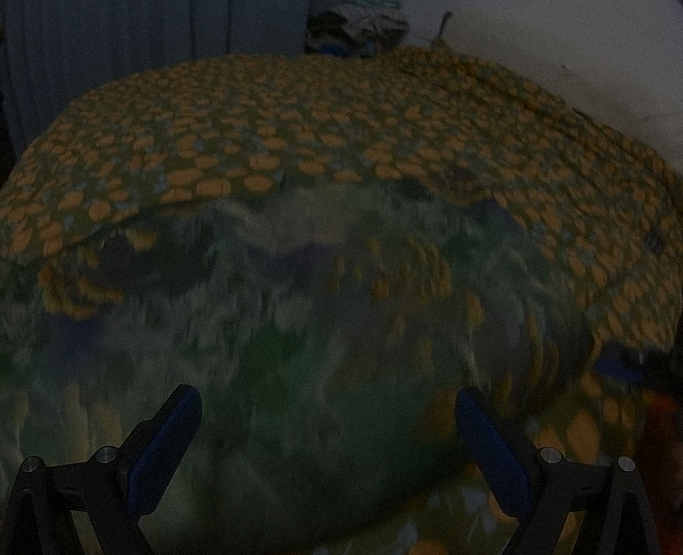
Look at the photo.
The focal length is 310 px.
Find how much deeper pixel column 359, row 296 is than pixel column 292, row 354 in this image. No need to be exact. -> 3 cm.
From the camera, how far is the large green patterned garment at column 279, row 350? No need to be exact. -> 17 cm.
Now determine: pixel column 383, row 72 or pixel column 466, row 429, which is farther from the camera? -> Pixel column 383, row 72.
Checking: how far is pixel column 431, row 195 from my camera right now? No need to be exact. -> 31 cm.
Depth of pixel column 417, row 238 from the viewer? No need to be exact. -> 25 cm.
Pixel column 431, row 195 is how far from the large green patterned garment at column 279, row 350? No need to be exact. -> 23 cm.
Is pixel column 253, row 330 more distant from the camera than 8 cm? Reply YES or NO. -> YES.
